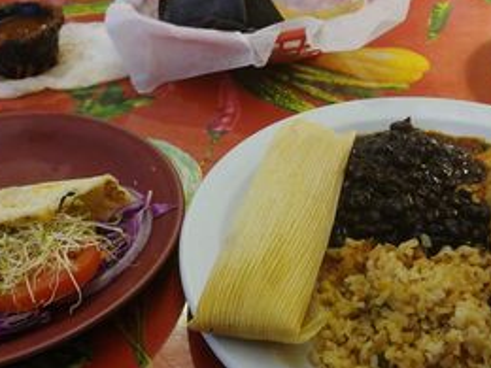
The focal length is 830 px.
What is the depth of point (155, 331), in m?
0.380
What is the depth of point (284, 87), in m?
0.552
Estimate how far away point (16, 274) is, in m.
0.365
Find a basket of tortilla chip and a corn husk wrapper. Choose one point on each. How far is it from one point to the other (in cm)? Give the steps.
Basket of tortilla chip: pixel (250, 8), depth ≈ 56.0 cm
Corn husk wrapper: pixel (278, 240), depth ≈ 37.7 cm
Offset across the image ≈ 14.6 cm
Depth offset = 56.0 - 37.7 = 18.3 cm
Distance = sqrt(offset across the image^2 + depth offset^2) = sqrt(14.6^2 + 18.3^2) = 23.4 cm
